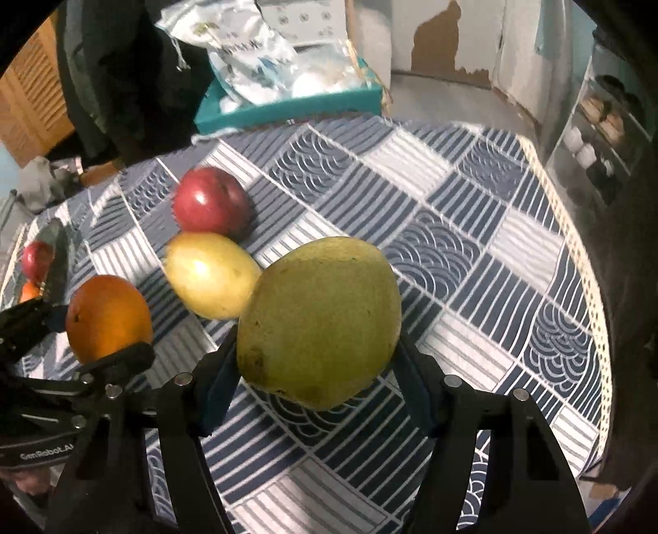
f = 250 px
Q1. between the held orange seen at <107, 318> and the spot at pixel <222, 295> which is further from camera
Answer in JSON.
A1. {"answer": "spot at pixel <222, 295>"}

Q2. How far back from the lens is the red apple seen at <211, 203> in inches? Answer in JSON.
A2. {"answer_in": 7.3}

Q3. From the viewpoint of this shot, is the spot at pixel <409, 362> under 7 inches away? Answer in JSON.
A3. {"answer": true}

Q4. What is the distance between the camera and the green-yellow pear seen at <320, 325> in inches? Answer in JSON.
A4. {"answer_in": 3.1}

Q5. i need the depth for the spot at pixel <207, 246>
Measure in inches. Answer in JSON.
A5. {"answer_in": 6.4}

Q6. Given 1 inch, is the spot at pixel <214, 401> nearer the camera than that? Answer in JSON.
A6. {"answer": false}

